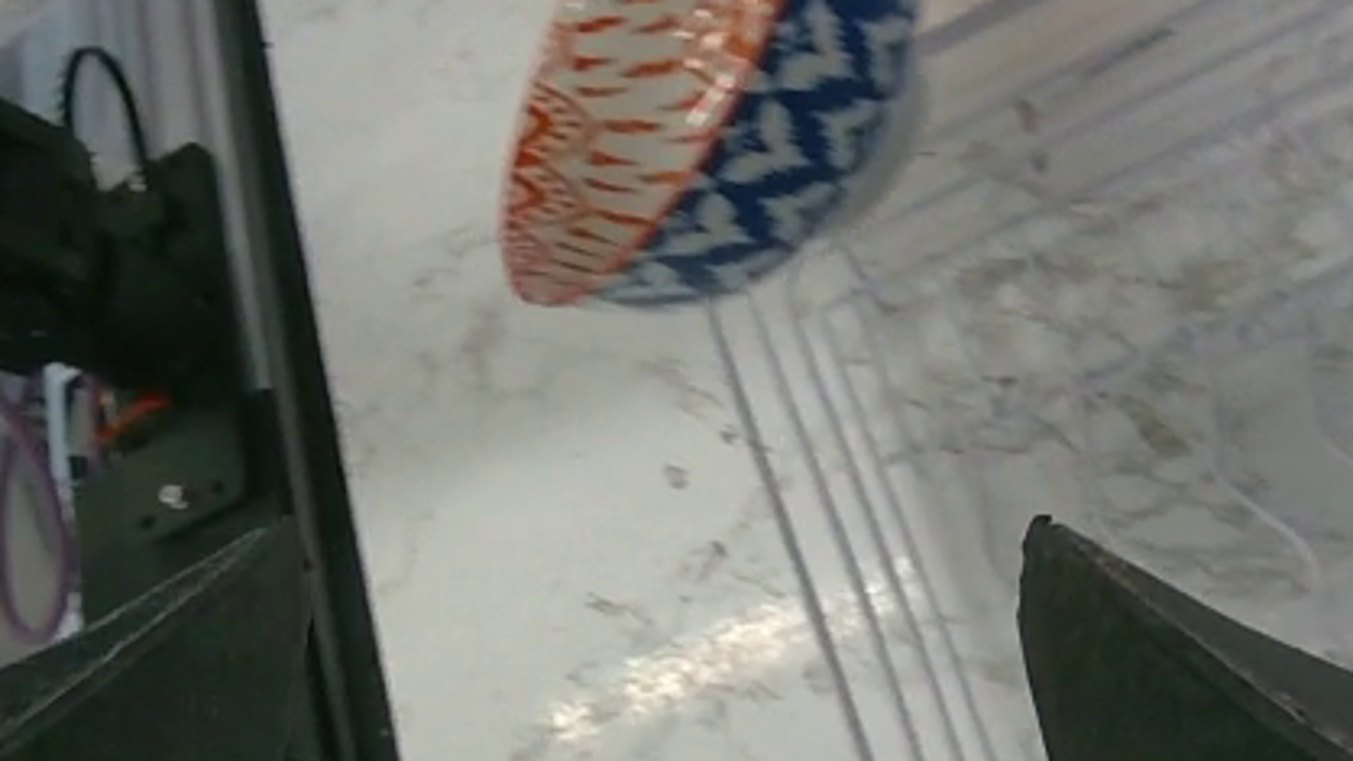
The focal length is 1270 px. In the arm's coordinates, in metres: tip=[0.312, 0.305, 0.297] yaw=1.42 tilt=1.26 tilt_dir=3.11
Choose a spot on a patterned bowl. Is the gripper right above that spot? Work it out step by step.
Patterned bowl: pixel (642, 157)
Going straight down, the gripper lands at: (989, 757)
Gap right in the picture ≈ -0.040 m
Gap up in the picture ≈ 0.119 m
Picture right, in the arm's axes = (cos(yaw), sin(yaw)) = (cos(1.42), sin(1.42)) = (0.150, 0.989)
Picture up, in the arm's axes = (-sin(yaw), cos(yaw)) = (-0.989, 0.150)
Move = gap right × picture right + gap up × picture up = -0.040 × (0.150, 0.989) + 0.119 × (-0.989, 0.150) = (-0.124, -0.022) m
New position = tip + move = (0.312, 0.305) + (-0.124, -0.022) = (0.188, 0.283) m
Distance to move = √((-0.124)² + (-0.022)²) = 0.126 m
Lined up (within 0.02 m)? 0.126 ≥ 0.02, so no
